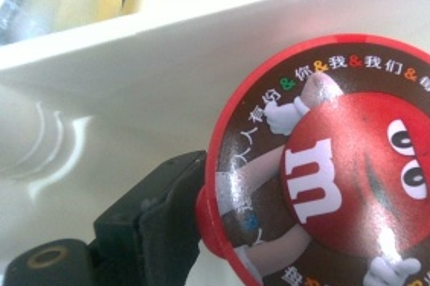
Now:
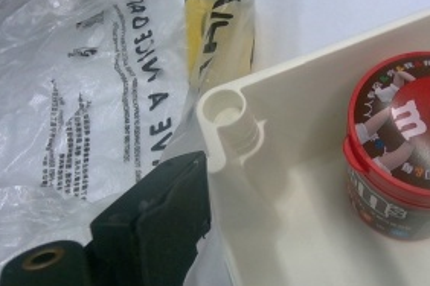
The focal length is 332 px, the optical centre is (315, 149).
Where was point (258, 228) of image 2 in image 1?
hidden
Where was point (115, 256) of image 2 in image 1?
on the gripper
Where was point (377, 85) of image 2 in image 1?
[271, 97]
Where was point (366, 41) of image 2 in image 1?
[266, 3]
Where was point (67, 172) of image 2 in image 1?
out of view
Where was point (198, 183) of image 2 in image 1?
on the gripper
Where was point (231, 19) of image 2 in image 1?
out of view
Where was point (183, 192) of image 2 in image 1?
on the gripper
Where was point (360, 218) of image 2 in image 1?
hidden
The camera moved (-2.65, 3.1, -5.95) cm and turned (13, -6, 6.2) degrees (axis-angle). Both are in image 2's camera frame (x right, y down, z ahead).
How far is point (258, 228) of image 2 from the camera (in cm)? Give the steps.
Match in image 1: hidden, so can't triangulate
Depth by eye ≈ 16.3 cm
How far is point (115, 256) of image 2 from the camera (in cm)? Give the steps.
Match in image 1: it moves with the camera, so can't triangulate
Depth by eye ≈ 6.1 cm
